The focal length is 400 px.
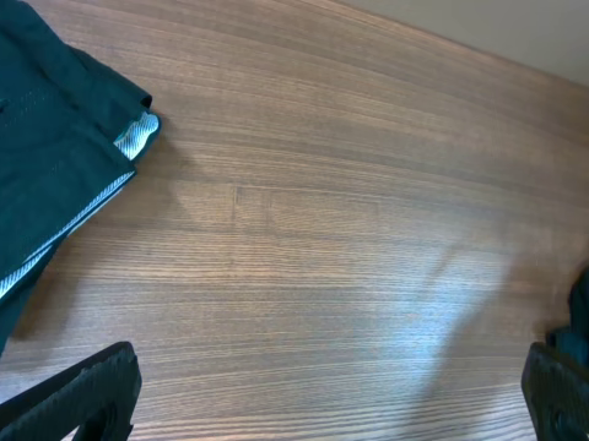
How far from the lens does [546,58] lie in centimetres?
61.5

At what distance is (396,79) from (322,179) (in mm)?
196

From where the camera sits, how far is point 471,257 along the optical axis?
1.642 feet

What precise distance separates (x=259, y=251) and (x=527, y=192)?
16.52 inches

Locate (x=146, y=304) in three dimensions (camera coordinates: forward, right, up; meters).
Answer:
(0.367, -0.130, -0.075)

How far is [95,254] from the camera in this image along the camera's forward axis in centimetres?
36.4

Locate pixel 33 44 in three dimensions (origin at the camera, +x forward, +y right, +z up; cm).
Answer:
(30.6, -18.7, 12.7)

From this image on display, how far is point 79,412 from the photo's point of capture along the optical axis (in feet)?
0.255

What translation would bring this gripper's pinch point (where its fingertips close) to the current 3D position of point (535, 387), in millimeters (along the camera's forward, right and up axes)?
(-10, 46, -4)

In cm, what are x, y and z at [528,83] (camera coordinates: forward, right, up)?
(62.8, 39.2, 23.0)

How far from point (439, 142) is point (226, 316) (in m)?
0.360

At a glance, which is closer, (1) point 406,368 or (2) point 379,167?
(1) point 406,368

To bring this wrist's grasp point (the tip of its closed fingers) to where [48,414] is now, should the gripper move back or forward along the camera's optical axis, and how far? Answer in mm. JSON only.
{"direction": "back", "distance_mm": 25}

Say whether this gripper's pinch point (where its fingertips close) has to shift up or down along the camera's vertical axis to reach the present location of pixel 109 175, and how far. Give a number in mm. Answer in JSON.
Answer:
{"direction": "up", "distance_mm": 66}

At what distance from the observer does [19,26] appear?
30.6 cm

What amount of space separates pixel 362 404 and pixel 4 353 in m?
0.317

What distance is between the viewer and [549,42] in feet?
1.900

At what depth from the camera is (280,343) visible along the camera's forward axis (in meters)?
0.396

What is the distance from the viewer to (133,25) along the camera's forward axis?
1.401 feet

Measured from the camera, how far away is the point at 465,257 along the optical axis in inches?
19.59

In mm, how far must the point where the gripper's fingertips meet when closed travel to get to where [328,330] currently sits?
331

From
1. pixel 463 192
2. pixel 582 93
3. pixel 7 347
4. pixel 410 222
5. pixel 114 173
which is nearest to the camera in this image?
pixel 114 173

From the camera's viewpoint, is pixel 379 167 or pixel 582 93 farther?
pixel 582 93

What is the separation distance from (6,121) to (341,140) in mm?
316

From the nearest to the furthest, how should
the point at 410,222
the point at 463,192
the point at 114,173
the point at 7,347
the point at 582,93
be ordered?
the point at 114,173, the point at 7,347, the point at 410,222, the point at 463,192, the point at 582,93

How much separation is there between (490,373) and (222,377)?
325 mm

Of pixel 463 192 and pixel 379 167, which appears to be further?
pixel 463 192
